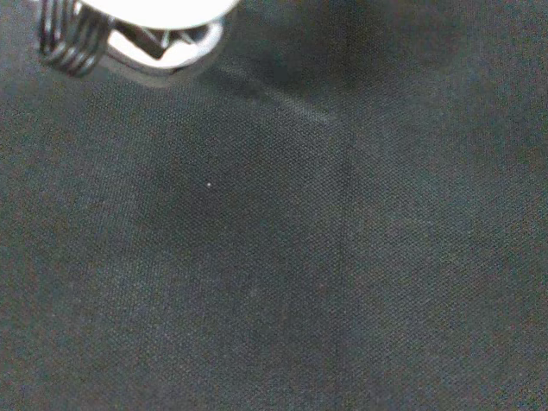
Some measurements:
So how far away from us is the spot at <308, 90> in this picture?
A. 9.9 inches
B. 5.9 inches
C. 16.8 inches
B.
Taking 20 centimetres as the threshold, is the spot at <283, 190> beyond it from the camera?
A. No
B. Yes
A.
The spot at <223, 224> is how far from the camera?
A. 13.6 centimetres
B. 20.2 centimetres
A.
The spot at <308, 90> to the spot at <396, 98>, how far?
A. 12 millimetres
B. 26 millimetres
B.
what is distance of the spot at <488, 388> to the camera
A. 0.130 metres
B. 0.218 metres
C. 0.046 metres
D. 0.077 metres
A.
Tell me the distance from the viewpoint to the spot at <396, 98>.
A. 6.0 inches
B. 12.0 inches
A.
